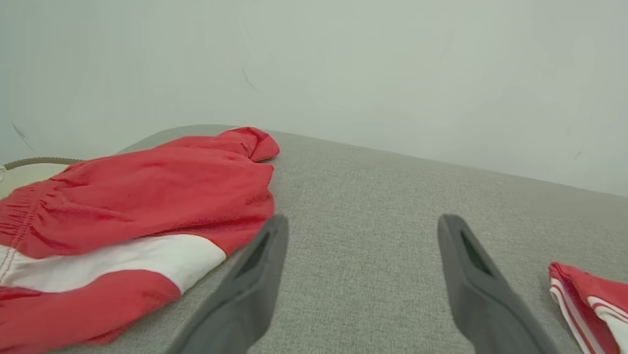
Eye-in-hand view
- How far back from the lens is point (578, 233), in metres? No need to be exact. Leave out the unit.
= 0.31
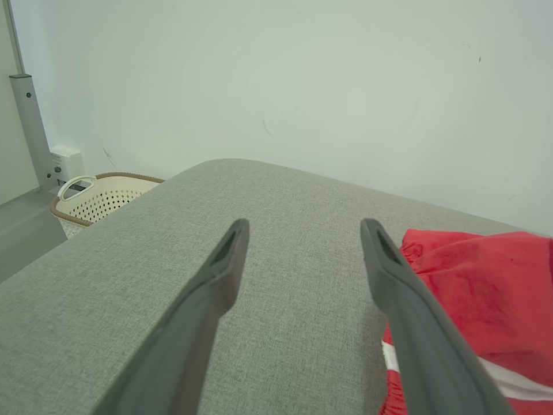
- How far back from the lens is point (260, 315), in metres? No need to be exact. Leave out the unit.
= 0.21
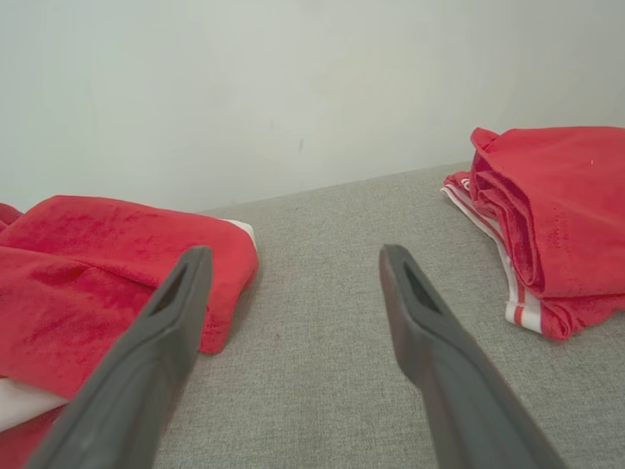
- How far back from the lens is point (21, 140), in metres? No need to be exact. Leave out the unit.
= 0.59
